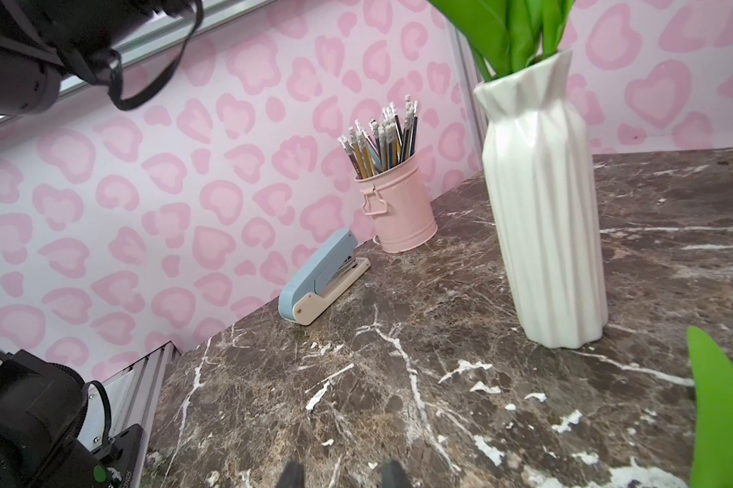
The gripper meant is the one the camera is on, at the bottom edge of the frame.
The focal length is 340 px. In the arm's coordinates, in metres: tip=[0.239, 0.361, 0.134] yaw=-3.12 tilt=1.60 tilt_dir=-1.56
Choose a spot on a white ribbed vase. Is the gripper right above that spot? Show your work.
White ribbed vase: pixel (538, 167)
Spot straight below the gripper: below the picture
Gap right in the picture ≈ 0.128 m
Gap up in the picture ≈ 0.142 m
Picture right, in the arm's axes = (cos(yaw), sin(yaw)) = (cos(-3.12), sin(-3.12)) = (-1.000, -0.022)
Picture up, in the arm's axes = (-sin(yaw), cos(yaw)) = (0.022, -1.000)
Move = gap right * picture right + gap up * picture up = 0.128 * (-1.000, -0.022) + 0.142 * (0.022, -1.000) = (-0.125, -0.145) m
Goal = tip + move = (0.239, 0.361) + (-0.125, -0.145) = (0.114, 0.216) m
Distance to move = sqrt((-0.125)^2 + (-0.145)^2) = 0.191 m
Lined up (within 0.02 m)? 0.191 >= 0.02, so no
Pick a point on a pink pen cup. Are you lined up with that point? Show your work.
Pink pen cup: pixel (395, 195)
Spot straight below the gripper: below the picture
Gap right in the picture ≈ 0.064 m
Gap up in the picture ≈ 0.416 m
Picture right, in the arm's axes = (cos(yaw), sin(yaw)) = (cos(-3.12), sin(-3.12)) = (-1.000, -0.022)
Picture up, in the arm's axes = (-sin(yaw), cos(yaw)) = (0.022, -1.000)
Move = gap right * picture right + gap up * picture up = 0.064 * (-1.000, -0.022) + 0.416 * (0.022, -1.000) = (-0.055, -0.417) m
Goal = tip + move = (0.239, 0.361) + (-0.055, -0.417) = (0.184, -0.056) m
Distance to move = sqrt((-0.055)^2 + (-0.417)^2) = 0.421 m
Lined up (within 0.02 m)? 0.421 >= 0.02, so no
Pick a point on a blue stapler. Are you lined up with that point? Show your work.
Blue stapler: pixel (331, 272)
Spot straight below the gripper: below the picture
Gap right in the picture ≈ -0.054 m
Gap up in the picture ≈ 0.371 m
Picture right, in the arm's axes = (cos(yaw), sin(yaw)) = (cos(-3.12), sin(-3.12)) = (-1.000, -0.022)
Picture up, in the arm's axes = (-sin(yaw), cos(yaw)) = (0.022, -1.000)
Move = gap right * picture right + gap up * picture up = -0.054 * (-1.000, -0.022) + 0.371 * (0.022, -1.000) = (0.062, -0.370) m
Goal = tip + move = (0.239, 0.361) + (0.062, -0.370) = (0.301, -0.009) m
Distance to move = sqrt(0.062^2 + (-0.370)^2) = 0.375 m
Lined up (within 0.02 m)? 0.375 >= 0.02, so no
